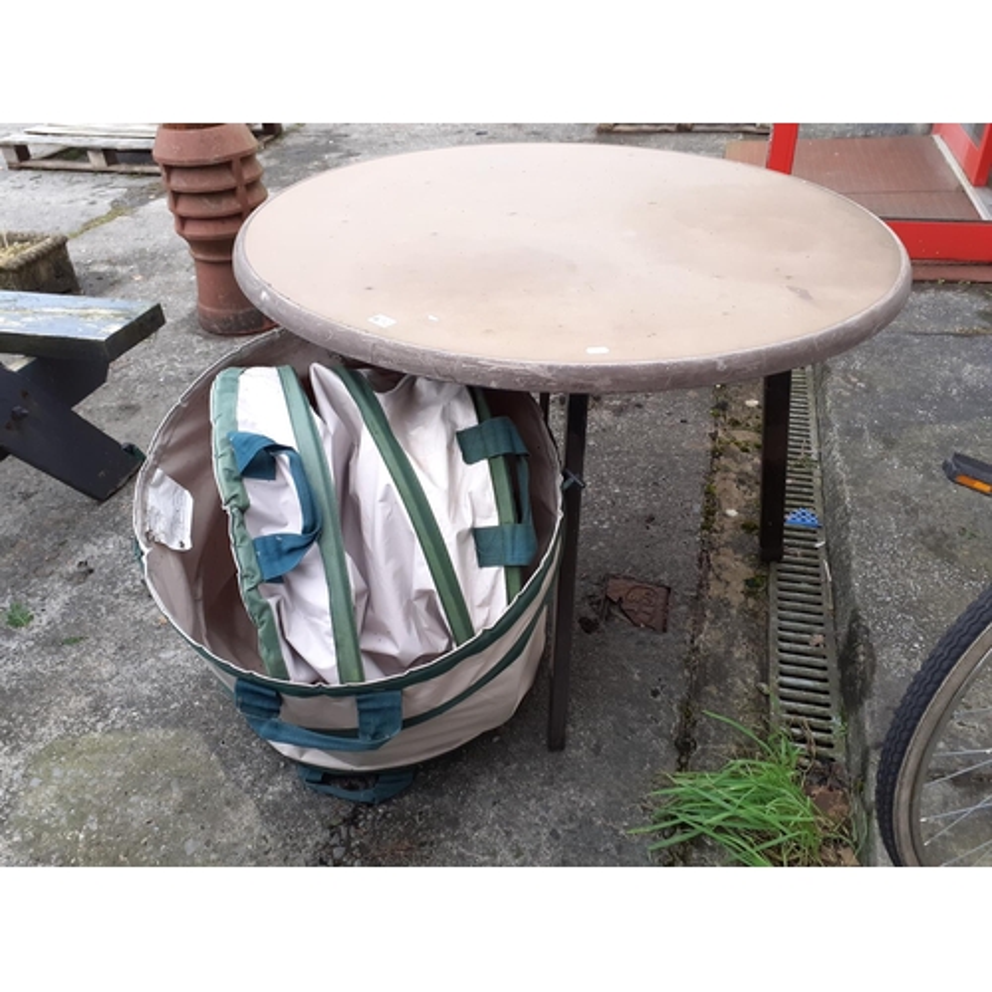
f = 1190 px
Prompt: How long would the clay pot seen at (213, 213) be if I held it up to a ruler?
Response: Somewhere around 52.0 centimeters.

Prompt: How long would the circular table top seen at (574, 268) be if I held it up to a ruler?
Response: Somewhere around 99.5 centimeters.

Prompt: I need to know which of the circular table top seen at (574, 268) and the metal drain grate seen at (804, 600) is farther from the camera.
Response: I'd go with the metal drain grate.

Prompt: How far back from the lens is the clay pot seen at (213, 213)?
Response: 295.0 centimeters from the camera.

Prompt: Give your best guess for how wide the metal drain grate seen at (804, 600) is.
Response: I'd say 10.8 centimeters.

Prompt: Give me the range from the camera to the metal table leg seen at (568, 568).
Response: I'd say 181.3 centimeters.

